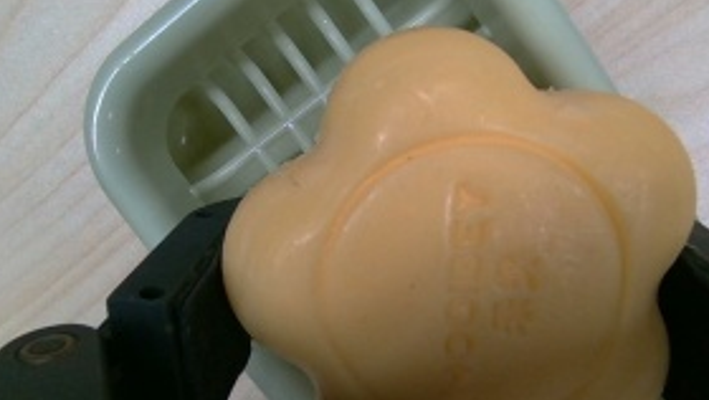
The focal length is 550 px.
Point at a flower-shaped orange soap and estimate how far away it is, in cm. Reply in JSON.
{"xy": [451, 251], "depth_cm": 6.8}
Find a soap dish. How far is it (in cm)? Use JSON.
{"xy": [213, 82], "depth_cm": 10.8}
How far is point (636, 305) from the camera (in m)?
0.076
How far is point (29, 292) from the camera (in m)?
0.143
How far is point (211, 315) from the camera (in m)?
0.079
